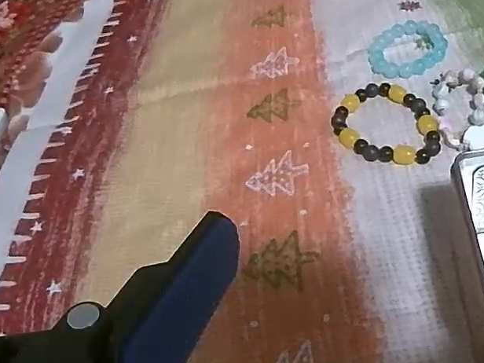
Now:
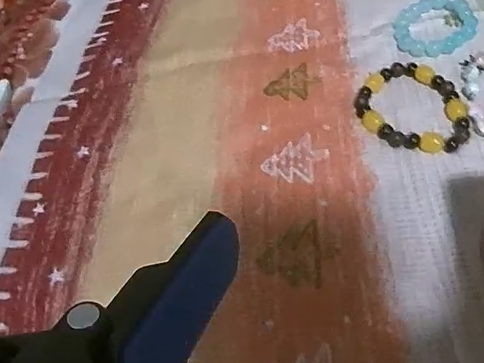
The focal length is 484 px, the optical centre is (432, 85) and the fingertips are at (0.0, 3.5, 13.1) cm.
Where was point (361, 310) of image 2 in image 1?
[340, 309]
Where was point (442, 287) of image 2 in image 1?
[416, 288]
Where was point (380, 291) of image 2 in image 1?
[358, 291]
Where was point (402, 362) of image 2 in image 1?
[379, 357]
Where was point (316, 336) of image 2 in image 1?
[298, 335]
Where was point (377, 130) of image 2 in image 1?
[353, 146]
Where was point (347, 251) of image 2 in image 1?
[326, 256]
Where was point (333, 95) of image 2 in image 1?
[312, 116]
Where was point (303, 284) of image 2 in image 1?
[286, 288]
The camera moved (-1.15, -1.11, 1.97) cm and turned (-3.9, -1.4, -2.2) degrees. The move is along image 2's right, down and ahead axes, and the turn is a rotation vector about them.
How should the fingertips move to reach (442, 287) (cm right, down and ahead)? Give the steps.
Match in image 1: (416, 288)
Lens distortion: large, but it mostly cancels out here
Without the rotation = (416, 288) rotated by (3.9, 1.4, 2.2) degrees = (421, 250)
Parallax in y = 250 - 287 = -37 px
Pixels from centre = 250 - 85 = 165 px
Depth = (focal length * move down - pixels from centre * move ahead) / parallax = (484 * (-1.11) - 165 * 1.97) / (-37) = (-537.24 - 325.05) / (-37) = -862.29 / (-37) = 23.3 cm
Right of the camera ≈ 0.5 cm
Down from the camera ≈ 10.4 cm
Offset = (right, down, depth) - fingertips = (0.5, 10.4, 23.3) - (0.0, 3.5, 13.1) = (0.5, 6.9, 10.2) cm
If I closed now, would that point be between the fingertips? no
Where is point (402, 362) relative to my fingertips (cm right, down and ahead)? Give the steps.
Match in image 1: (379, 357)
Lens distortion: large, but it mostly cancels out here
Without the rotation = (379, 357) rotated by (3.9, 1.4, 2.2) degrees = (383, 313)
Parallax in y = 313 - 362 = -49 px
Pixels from centre = 313 - 85 = 228 px
Depth = (focal length * move down - pixels from centre * move ahead) / parallax = (484 * (-1.11) - 228 * 1.97) / (-49) = (-537.24 - 449.16) / (-49) = -986.4 / (-49) = 20.1 cm
Right of the camera ≈ -1.4 cm
Down from the camera ≈ 13.1 cm
Offset = (right, down, depth) - fingertips = (-1.4, 13.1, 20.1) - (0.0, 3.5, 13.1) = (-1.4, 9.6, 7.0) cm
If I closed now, would that point be between the fingertips? no
